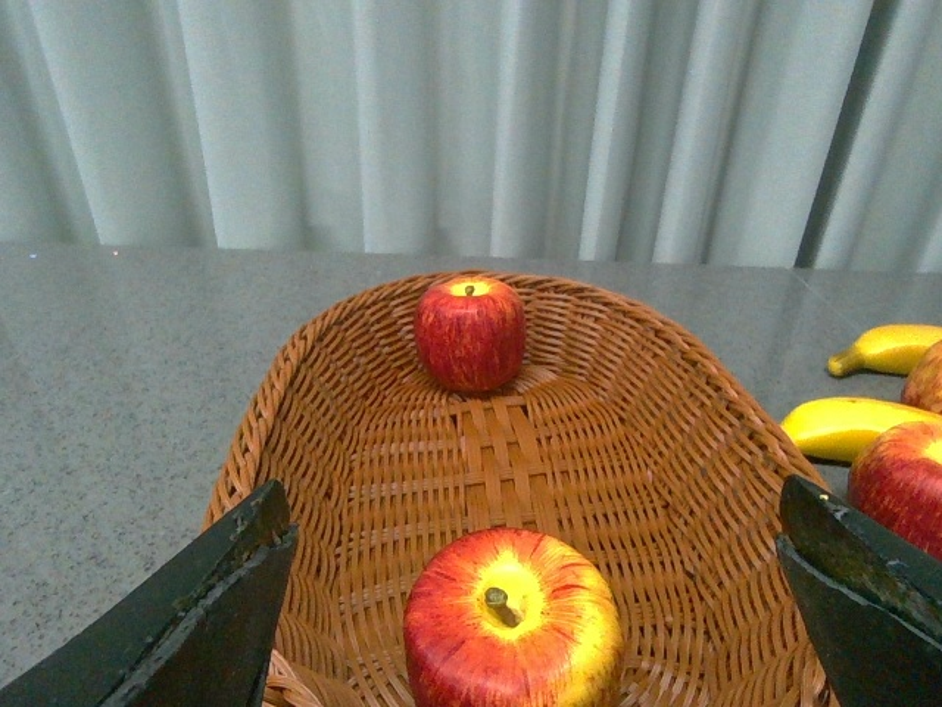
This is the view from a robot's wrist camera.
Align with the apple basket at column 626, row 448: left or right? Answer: right
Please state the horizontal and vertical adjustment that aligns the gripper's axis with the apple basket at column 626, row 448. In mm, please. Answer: 81 to the right / 141 down
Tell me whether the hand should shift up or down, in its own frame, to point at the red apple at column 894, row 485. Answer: down
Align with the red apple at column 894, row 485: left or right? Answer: right
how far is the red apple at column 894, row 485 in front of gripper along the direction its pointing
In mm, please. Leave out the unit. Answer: 118
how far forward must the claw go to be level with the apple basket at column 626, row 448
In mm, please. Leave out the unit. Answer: 189
